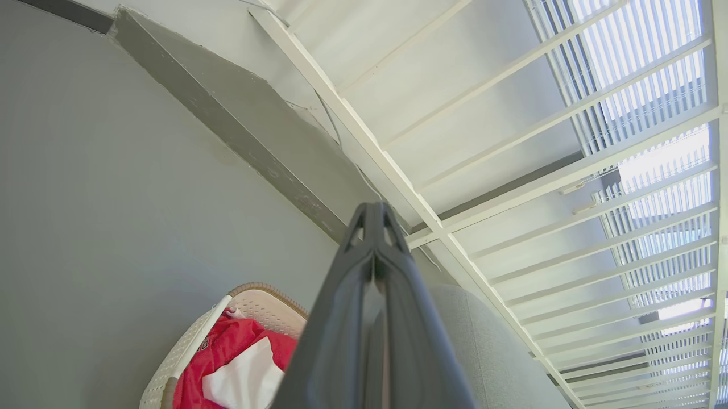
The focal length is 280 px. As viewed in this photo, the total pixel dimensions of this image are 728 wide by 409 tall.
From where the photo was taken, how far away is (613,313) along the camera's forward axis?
118.0cm

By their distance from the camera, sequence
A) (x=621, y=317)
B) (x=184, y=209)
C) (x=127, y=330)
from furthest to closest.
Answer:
(x=621, y=317), (x=184, y=209), (x=127, y=330)

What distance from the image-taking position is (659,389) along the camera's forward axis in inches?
54.18

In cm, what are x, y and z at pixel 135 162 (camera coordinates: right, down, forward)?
(-40.4, -6.0, 48.5)

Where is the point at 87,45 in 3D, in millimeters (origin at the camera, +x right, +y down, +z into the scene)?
(-522, -286, 497)

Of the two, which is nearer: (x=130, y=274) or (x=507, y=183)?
(x=130, y=274)

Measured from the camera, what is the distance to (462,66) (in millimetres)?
870

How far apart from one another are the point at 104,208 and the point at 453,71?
3.050 feet

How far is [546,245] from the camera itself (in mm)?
1033

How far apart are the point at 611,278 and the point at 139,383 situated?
4.803 feet

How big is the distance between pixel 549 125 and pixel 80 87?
3.335 feet

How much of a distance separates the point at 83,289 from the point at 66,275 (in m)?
0.028

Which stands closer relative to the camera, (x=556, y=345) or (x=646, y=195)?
(x=646, y=195)

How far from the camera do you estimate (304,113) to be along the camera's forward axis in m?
0.926

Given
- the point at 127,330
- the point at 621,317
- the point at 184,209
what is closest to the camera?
the point at 127,330

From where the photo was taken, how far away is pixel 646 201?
0.850m

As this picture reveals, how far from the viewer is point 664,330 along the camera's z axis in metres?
1.157

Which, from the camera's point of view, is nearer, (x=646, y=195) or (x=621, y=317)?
(x=646, y=195)

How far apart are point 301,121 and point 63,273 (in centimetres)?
66.4

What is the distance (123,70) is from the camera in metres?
0.539

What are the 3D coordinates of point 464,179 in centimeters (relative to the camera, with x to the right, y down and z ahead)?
(39.8, -6.4, 108.1)

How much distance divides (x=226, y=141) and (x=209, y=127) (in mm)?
48

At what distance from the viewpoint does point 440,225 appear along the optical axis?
949mm
